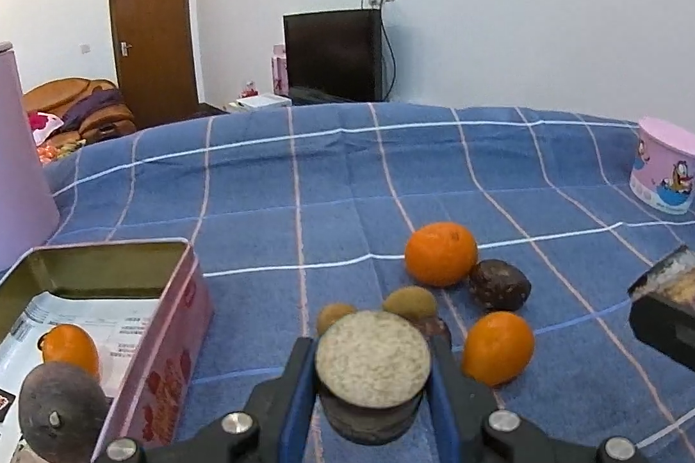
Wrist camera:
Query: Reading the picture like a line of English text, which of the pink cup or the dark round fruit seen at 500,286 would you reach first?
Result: The dark round fruit.
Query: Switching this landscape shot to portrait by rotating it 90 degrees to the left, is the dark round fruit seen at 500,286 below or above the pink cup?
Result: Below.
